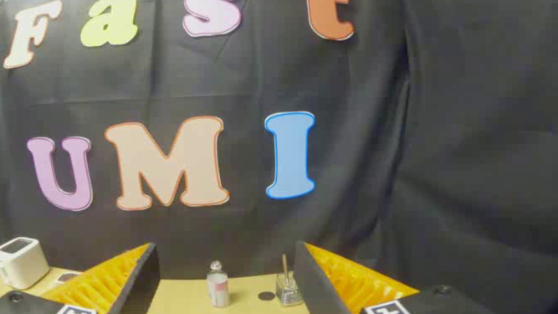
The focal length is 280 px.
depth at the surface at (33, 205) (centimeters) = 66.6
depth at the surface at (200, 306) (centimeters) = 70.3
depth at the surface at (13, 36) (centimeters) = 54.3
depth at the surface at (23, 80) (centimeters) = 59.5
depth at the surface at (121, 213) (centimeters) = 75.6
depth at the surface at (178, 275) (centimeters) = 83.6
